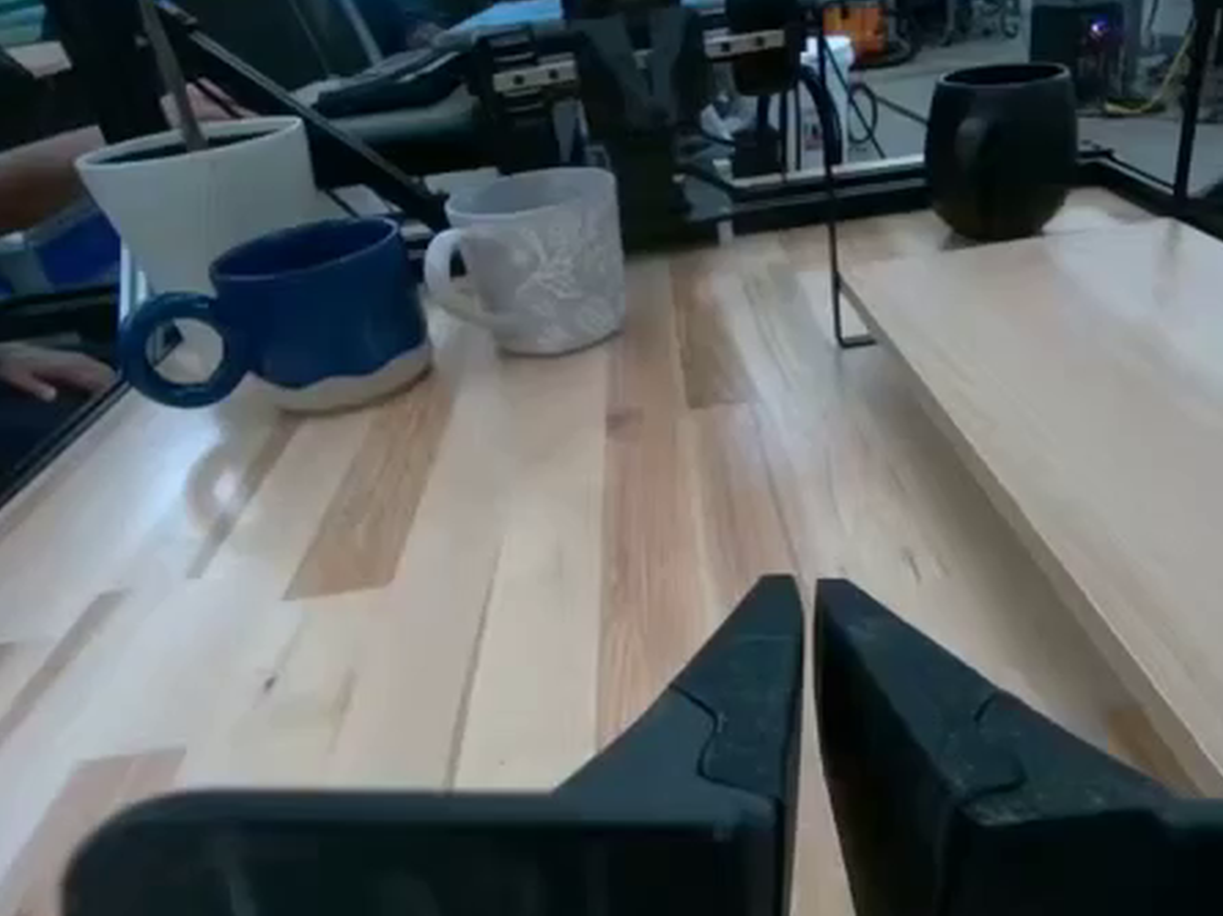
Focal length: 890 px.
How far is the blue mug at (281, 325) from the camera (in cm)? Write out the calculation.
Real size ~ 16.9 cm
Opposite edges: (122, 359), (417, 296)
Apparent size = sqrt((417 - 122)**2 + (359 - 296)**2) = 302 px
Depth = focal length * real size / apparent size = 890 * 16.9 / 302 = 49.8 cm
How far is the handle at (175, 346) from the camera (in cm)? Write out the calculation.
Real size ~ 6.6 cm
Opposite edges: (146, 301), (211, 402)
Apparent size = sqrt((211 - 146)**2 + (402 - 301)**2) = 120 px
Depth = focal length * real size / apparent size = 890 * 6.6 / 120 = 49.0 cm
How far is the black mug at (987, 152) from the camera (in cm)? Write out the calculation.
Real size ~ 9.9 cm
Opposite edges: (925, 152), (1076, 152)
Apparent size = 1076 - 925 = 151 px
Depth = focal length * real size / apparent size = 890 * 9.9 / 151 = 58.4 cm
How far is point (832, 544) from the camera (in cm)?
36.2
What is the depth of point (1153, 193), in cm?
63.4
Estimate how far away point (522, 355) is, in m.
0.583
